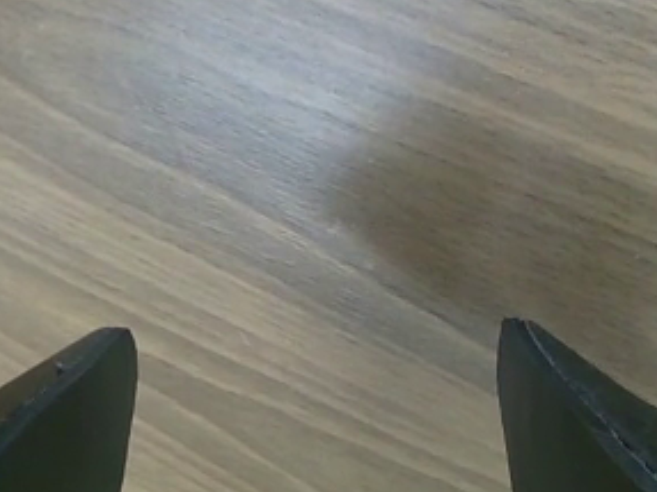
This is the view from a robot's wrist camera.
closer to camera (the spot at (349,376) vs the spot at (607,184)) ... spot at (607,184)
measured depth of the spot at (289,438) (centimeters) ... 21
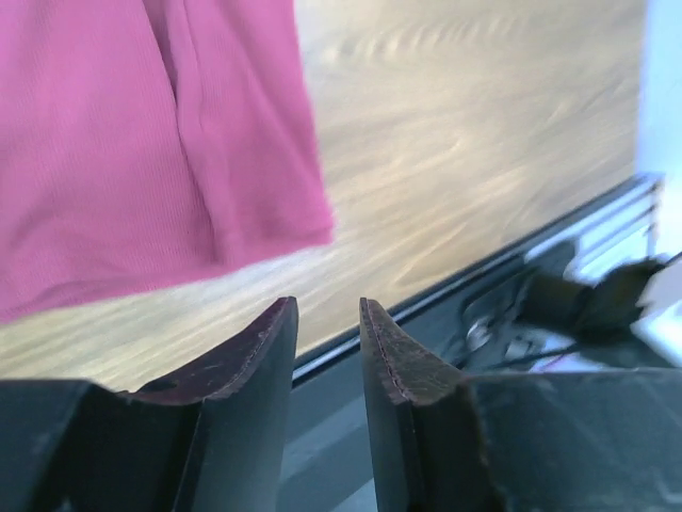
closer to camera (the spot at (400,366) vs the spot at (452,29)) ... spot at (400,366)
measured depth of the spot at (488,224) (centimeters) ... 38
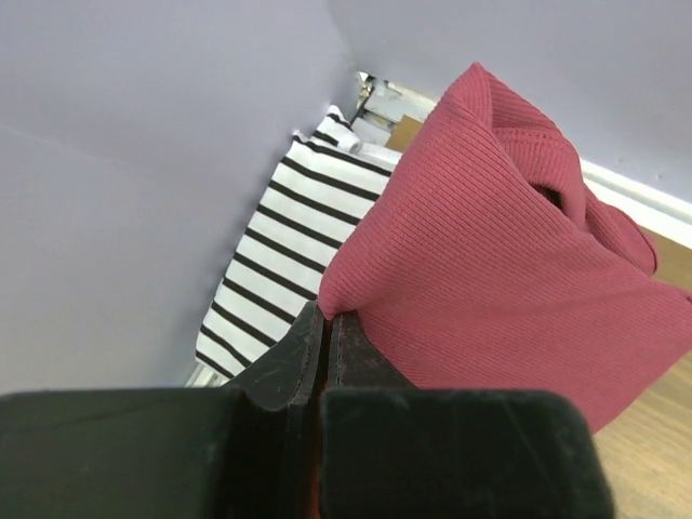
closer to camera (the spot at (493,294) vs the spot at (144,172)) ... spot at (493,294)
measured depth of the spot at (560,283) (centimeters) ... 15
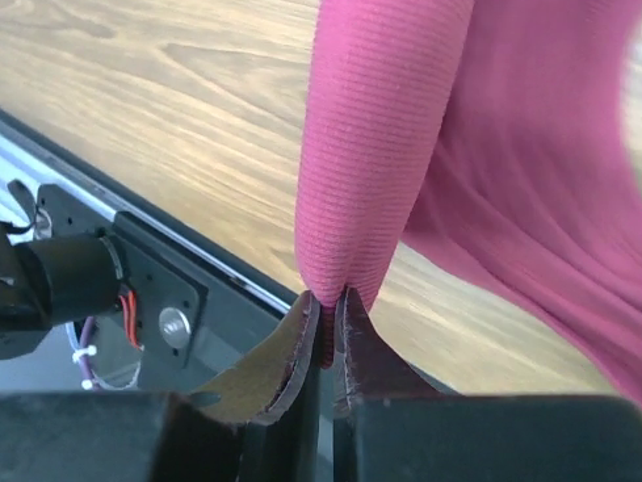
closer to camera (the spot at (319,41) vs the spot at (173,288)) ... spot at (319,41)
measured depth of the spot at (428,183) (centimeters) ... 25
